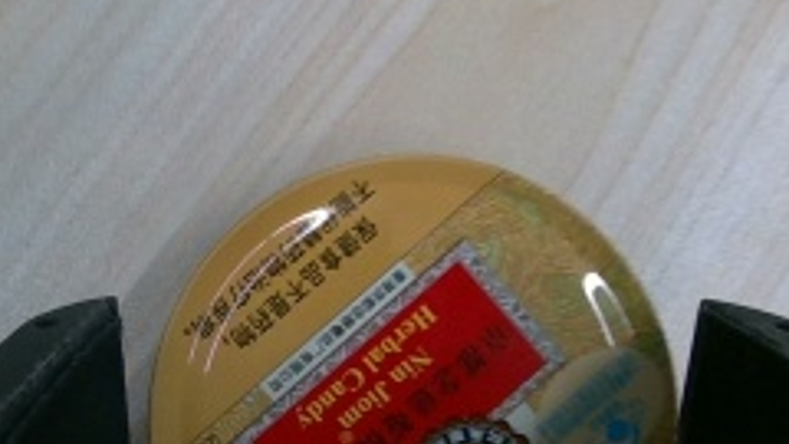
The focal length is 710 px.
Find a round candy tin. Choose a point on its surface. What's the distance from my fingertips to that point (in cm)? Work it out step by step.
Where the fingertips would meet: at (406, 333), depth ≈ 11.2 cm
Round candy tin: at (415, 402), depth ≈ 9.3 cm
Forward = object depth - fingertip depth = 9.3 - 11.2 = -1.9 cm
Right of the fingertips ≈ -0.1 cm
Down from the fingertips ≈ 0.8 cm
Straight-line distance = √(forward² + right² + down²) = √((-1.9)² + (-0.1)² + 0.8²) = 2.1 cm
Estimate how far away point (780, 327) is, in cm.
8.2
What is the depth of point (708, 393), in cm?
8.7
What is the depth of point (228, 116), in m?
0.116
